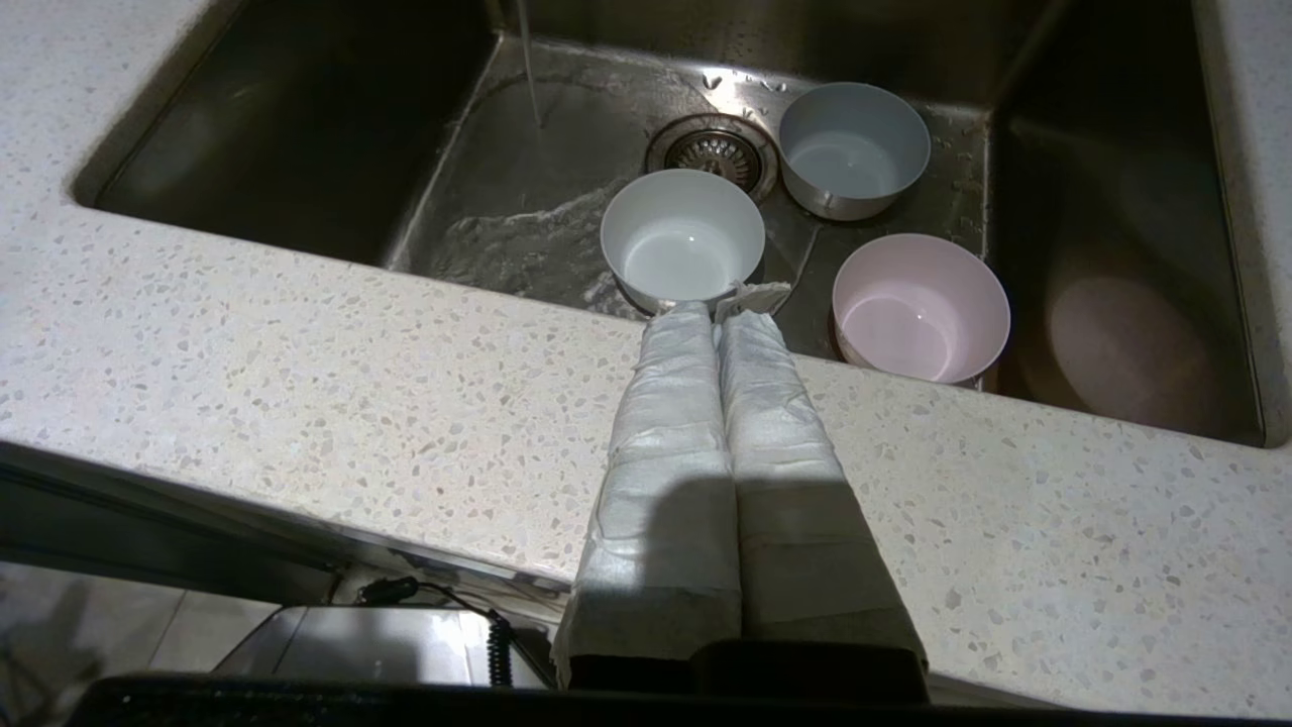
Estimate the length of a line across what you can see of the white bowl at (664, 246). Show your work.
Physical size ≈ 12.2 cm
Endpoints: (616, 276), (747, 197)
Size in pixels = √((747 - 616)² + (276 - 197)²) = 153 px
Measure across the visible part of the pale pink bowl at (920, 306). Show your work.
Physical size ≈ 13.3 cm
Endpoints: (834, 288), (1009, 325)
Size in pixels = √((1009 - 834)² + (325 - 288)²) = 179 px
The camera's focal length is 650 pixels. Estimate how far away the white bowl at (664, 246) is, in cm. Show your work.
Depth = focal length × physical size / size in pixels = 650 × 12.2 / 153 = 51.8 cm
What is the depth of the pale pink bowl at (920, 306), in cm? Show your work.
Depth = focal length × physical size / size in pixels = 650 × 13.3 / 179 = 48.3 cm
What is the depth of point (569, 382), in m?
0.23
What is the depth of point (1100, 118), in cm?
41.1
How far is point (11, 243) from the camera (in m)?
0.26
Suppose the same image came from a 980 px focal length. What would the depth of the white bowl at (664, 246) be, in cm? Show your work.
Depth = focal length × physical size / size in pixels = 980 × 12.2 / 153 = 78.1 cm
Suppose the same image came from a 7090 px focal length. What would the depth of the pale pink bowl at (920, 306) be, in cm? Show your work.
Depth = focal length × physical size / size in pixels = 7090 × 13.3 / 179 = 526.8 cm
